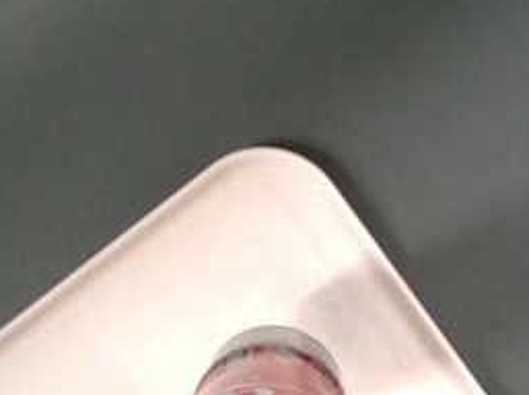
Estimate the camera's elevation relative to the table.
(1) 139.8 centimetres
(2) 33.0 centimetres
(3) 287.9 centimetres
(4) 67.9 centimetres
2

